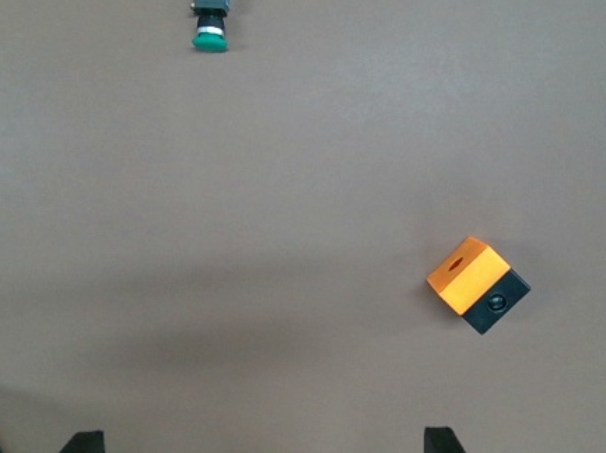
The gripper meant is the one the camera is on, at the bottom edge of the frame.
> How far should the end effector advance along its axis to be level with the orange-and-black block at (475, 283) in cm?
39.4 cm
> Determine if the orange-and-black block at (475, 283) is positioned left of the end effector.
No
